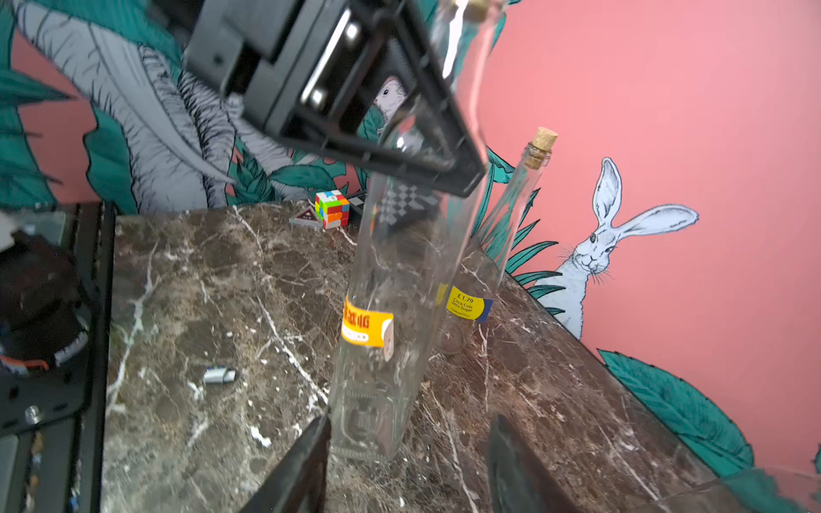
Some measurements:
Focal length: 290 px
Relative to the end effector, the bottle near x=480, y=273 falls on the right.
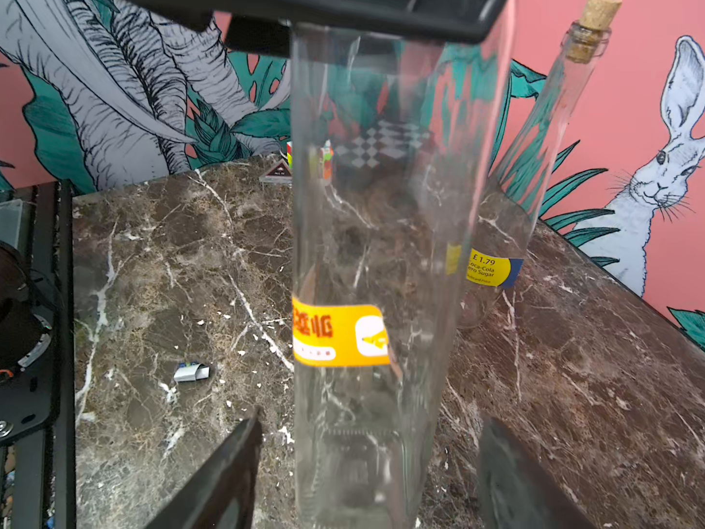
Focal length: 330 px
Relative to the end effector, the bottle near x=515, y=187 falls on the right.
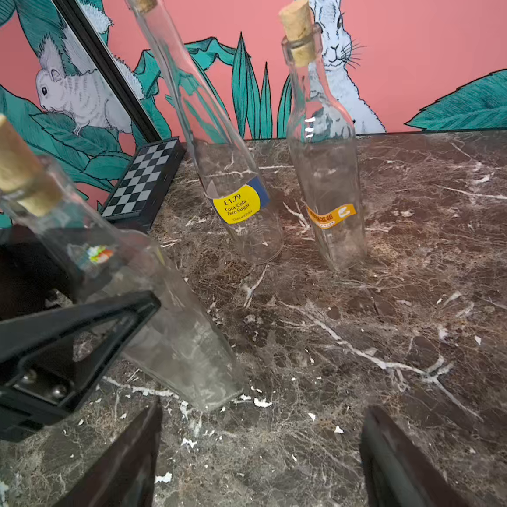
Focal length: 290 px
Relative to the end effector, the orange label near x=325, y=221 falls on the right.
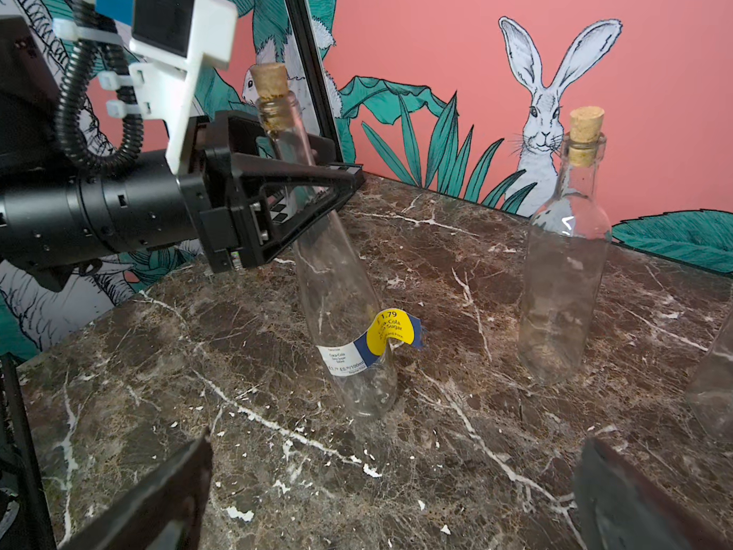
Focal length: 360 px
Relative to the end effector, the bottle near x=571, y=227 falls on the right.
